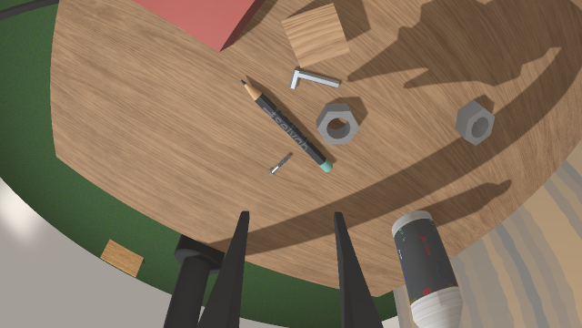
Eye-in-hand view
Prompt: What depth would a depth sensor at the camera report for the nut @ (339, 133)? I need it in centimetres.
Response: 20.4 centimetres.

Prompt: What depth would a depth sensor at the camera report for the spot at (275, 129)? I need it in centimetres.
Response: 21.4 centimetres.

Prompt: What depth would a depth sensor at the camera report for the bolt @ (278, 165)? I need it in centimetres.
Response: 23.4 centimetres.

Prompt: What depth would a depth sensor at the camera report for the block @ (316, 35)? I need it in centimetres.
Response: 13.0 centimetres.

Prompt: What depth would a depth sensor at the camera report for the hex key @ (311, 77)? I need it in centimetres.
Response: 17.7 centimetres.

